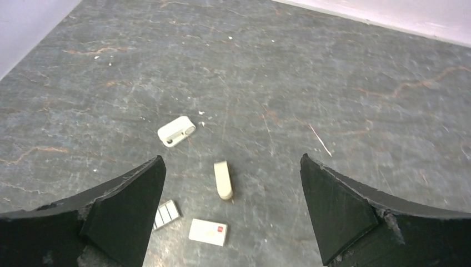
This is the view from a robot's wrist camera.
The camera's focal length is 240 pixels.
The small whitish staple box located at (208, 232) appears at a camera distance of 37 centimetres.
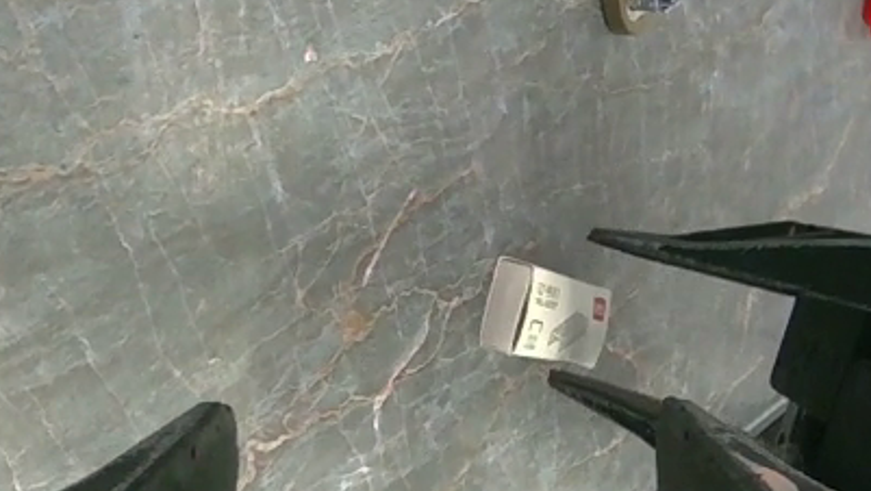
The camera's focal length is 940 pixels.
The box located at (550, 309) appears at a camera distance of 32 centimetres.
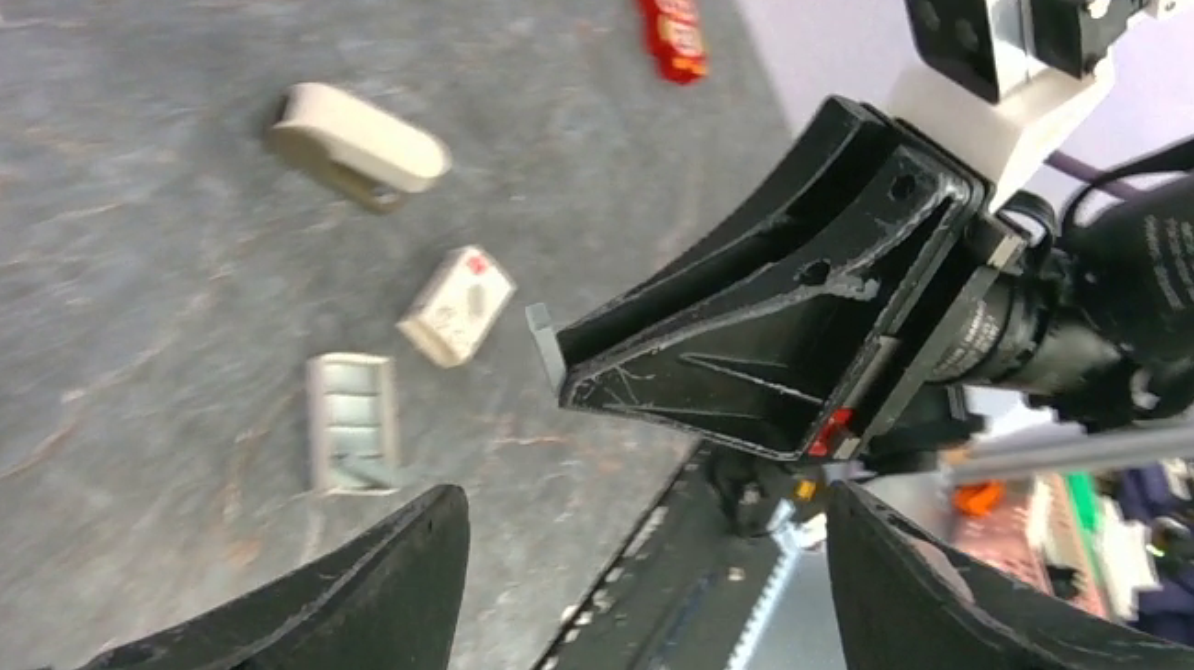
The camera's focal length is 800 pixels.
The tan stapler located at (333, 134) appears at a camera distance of 32 centimetres.
